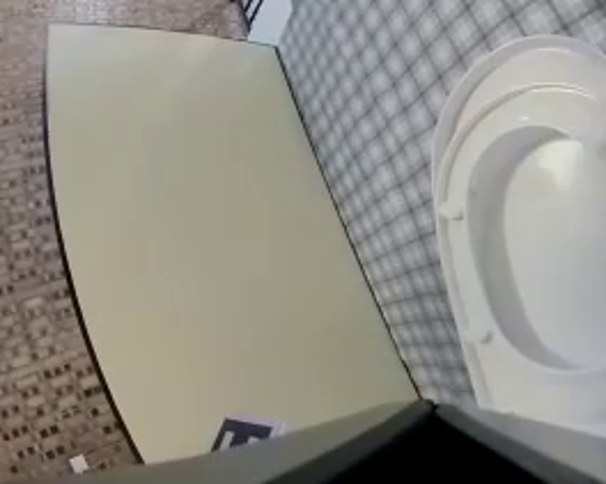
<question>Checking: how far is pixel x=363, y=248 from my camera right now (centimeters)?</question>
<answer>Approximately 121.1cm.</answer>
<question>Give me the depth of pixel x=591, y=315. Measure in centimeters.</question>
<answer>Approximately 33.5cm.</answer>
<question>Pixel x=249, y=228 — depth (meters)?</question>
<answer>Approximately 1.115m.</answer>
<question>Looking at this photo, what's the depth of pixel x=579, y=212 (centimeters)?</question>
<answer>Approximately 33.7cm.</answer>
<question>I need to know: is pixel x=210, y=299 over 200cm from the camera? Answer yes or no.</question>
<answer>No.</answer>
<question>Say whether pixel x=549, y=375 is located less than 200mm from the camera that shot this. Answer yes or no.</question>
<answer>No.</answer>
